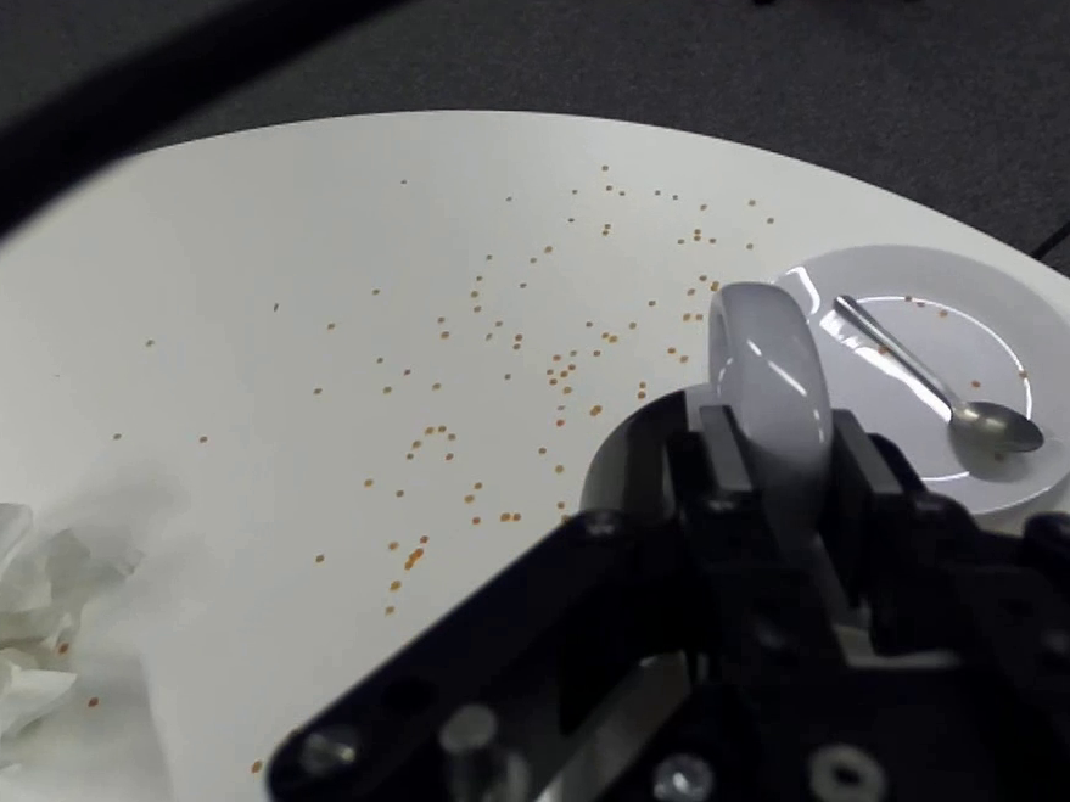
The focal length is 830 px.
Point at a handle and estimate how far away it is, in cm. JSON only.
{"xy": [849, 307], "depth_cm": 49.9}
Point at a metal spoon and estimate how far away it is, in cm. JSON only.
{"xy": [984, 420], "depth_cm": 42.7}
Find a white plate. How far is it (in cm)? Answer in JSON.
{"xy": [962, 313], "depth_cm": 48.9}
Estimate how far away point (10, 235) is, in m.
0.62
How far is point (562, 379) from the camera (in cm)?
48.9
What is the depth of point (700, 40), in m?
2.10
